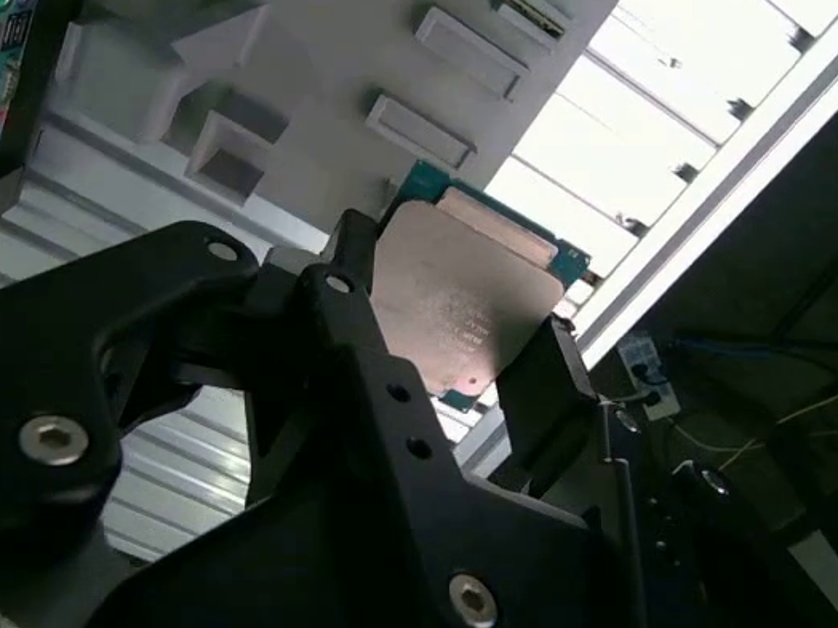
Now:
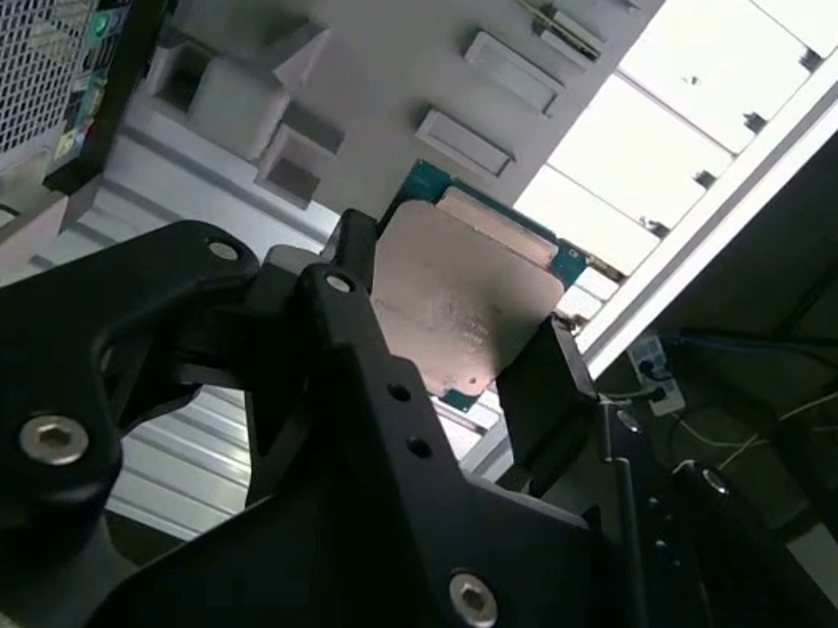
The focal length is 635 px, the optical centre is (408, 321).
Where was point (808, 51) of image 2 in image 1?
[798, 30]
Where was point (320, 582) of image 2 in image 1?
on the gripper
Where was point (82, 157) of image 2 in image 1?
[1, 148]
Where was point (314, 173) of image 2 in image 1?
[256, 165]
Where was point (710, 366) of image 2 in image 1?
[705, 369]
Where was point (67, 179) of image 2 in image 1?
out of view
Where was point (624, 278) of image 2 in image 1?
[600, 280]
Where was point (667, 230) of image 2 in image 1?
[646, 228]
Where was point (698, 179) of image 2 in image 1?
[678, 172]
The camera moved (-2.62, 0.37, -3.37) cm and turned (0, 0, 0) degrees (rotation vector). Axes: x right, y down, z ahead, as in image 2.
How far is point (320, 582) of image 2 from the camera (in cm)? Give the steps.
Same point in image 1: it moves with the camera, so can't triangulate
Estimated depth ~ 6.5 cm
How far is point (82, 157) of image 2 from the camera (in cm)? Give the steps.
Same point in image 1: (1, 148)
Lens distortion: small
Without the rotation = (1, 148) rotated by (0, 0, 0) degrees = (1, 148)
Disparity in x = 1 - 82 = -81 px
Pixels from centre = 1 - 408 = -407 px
Depth = (focal length * move right - pixels from centre * move ahead) / disparity = (635 * (-2.62) - (-407) * (-3.37)) / (-81) = (-1663.7 - 1371.59) / (-81) = -3035.29 / (-81) = 37.5 cm
